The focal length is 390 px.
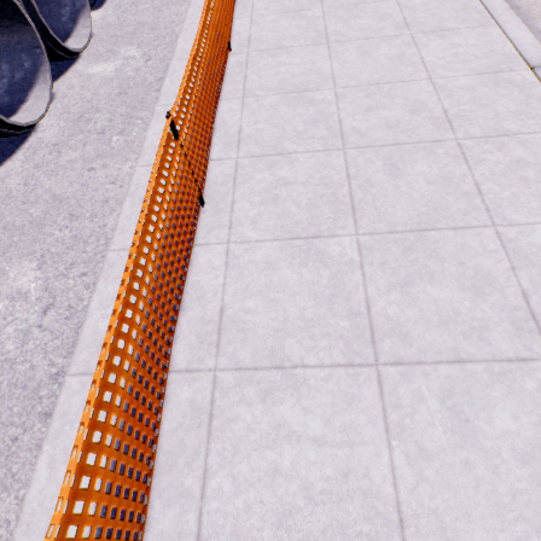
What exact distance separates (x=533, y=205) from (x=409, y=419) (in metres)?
2.39

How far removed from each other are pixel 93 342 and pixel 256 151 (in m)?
2.67

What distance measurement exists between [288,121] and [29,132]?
385cm

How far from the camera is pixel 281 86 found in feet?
17.0

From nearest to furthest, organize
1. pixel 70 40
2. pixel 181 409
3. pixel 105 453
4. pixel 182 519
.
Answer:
pixel 105 453 → pixel 182 519 → pixel 181 409 → pixel 70 40

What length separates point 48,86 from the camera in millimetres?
5891

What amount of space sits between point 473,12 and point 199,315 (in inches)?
245

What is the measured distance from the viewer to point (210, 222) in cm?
398

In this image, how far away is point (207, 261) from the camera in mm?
3718

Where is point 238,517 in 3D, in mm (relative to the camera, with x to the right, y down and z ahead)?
(-200, 1552, 2598)

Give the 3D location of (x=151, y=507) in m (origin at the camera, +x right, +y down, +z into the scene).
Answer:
(-0.78, 1.54, 2.69)

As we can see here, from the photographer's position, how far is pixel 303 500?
8.53ft

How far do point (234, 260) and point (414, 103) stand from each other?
3064mm

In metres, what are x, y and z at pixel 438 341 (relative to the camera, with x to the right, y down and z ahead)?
(1.31, 0.53, 3.02)

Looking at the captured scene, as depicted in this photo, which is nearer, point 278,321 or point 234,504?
point 234,504

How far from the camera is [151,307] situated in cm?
274

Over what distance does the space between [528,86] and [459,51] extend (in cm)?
113

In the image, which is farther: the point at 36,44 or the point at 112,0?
the point at 112,0

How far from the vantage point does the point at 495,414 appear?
2706 mm

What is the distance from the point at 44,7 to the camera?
7.04 m

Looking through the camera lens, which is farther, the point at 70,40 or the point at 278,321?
the point at 70,40

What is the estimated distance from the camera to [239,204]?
4.07 metres

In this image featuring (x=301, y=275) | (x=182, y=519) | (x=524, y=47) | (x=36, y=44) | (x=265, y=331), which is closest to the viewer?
(x=182, y=519)
